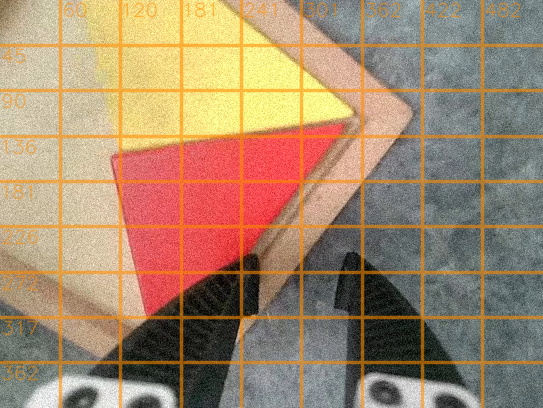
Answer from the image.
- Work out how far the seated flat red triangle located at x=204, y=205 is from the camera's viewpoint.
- ~11.9 cm
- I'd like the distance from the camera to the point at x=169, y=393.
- ~7.1 cm
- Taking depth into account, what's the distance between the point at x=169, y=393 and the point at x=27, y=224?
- ~8.6 cm
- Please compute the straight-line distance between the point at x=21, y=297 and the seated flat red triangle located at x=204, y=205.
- ~7.2 cm
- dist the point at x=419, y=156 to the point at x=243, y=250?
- ~6.3 cm
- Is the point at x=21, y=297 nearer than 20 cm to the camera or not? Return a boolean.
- True
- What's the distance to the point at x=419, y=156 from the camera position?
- ~12.0 cm
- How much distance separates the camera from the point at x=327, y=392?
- ~13.8 cm
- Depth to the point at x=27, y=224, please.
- ~12.4 cm
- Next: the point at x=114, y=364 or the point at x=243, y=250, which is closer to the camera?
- The point at x=114, y=364
